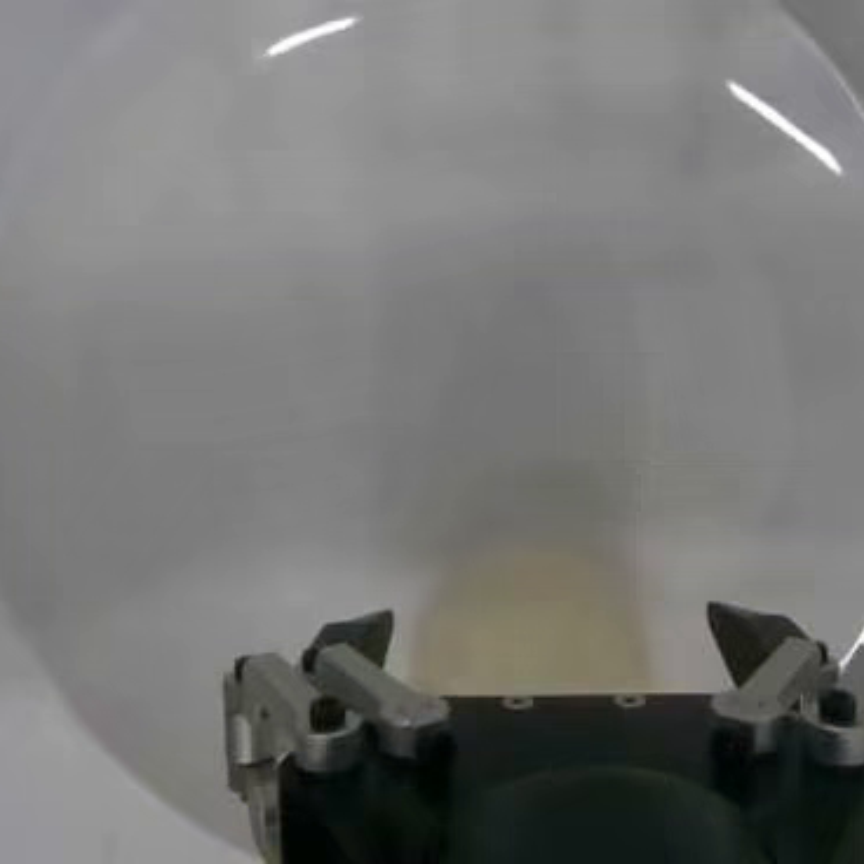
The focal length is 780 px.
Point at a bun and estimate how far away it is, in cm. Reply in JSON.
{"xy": [536, 618], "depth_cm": 26.7}
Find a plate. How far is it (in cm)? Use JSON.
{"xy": [470, 355], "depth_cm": 26.0}
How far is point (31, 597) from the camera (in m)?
0.226
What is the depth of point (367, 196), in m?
0.250
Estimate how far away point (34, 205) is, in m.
0.222
